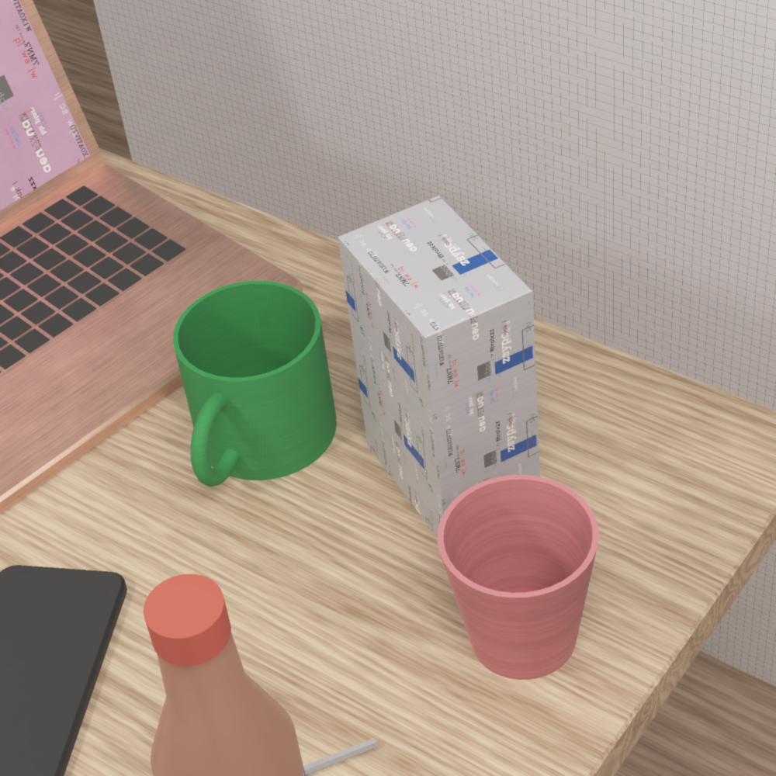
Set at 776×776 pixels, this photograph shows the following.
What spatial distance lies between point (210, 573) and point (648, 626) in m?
0.241

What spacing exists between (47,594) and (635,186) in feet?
2.100

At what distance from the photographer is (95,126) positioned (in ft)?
8.085

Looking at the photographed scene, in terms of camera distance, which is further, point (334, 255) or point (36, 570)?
point (334, 255)

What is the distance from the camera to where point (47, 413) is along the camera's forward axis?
1.018 m

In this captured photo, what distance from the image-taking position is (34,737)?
0.853m

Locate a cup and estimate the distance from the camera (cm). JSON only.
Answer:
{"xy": [520, 556], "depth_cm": 88.0}

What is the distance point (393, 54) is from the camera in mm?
1423

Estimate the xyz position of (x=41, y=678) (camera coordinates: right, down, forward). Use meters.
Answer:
(-0.181, 0.152, 0.879)

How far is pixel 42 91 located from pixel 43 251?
11.5 centimetres

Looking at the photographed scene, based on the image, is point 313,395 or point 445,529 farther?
point 313,395

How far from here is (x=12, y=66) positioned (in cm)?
114.0

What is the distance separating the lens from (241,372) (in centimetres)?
102.6

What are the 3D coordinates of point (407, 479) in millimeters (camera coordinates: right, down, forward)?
(11, 51, 941)

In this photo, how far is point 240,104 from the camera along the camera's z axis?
5.217ft

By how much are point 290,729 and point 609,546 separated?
0.957 feet

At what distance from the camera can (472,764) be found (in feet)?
2.716

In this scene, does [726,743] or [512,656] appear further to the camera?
[726,743]
